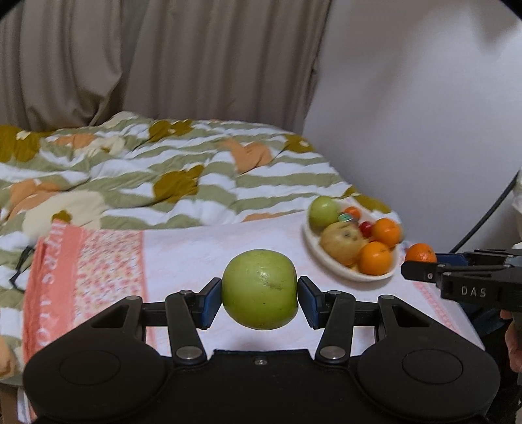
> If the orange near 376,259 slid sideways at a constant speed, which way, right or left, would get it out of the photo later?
left
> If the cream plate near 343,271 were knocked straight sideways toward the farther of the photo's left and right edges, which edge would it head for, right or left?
left
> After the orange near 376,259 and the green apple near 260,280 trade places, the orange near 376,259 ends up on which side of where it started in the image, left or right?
left
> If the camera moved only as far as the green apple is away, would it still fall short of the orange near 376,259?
yes
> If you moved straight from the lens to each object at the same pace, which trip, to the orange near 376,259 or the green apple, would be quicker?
the green apple
